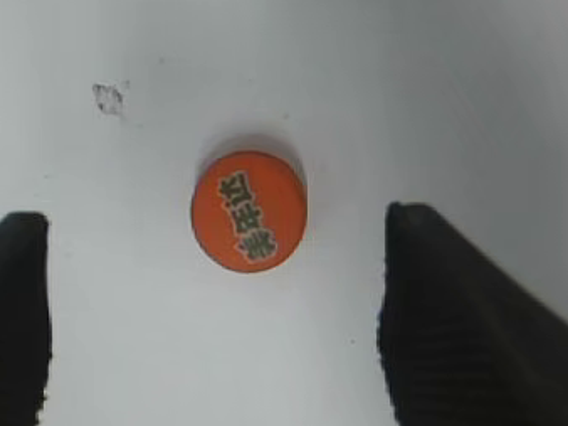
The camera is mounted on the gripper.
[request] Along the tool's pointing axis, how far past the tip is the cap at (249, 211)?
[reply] 0.064 metres.
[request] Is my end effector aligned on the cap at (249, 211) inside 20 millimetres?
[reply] No.
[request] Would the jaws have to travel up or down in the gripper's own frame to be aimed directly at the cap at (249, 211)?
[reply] Down.
